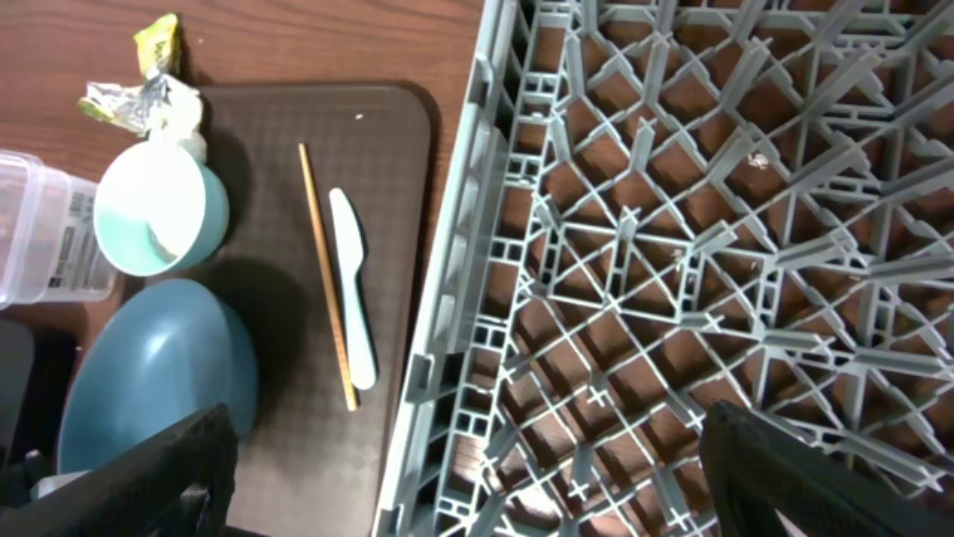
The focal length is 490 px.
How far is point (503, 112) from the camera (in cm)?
36.6
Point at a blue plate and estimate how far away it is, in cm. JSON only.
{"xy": [167, 366], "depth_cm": 43.9}
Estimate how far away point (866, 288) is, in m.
0.31
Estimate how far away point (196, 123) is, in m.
0.46
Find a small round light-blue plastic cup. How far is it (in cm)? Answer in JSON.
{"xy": [160, 187], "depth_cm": 45.3}
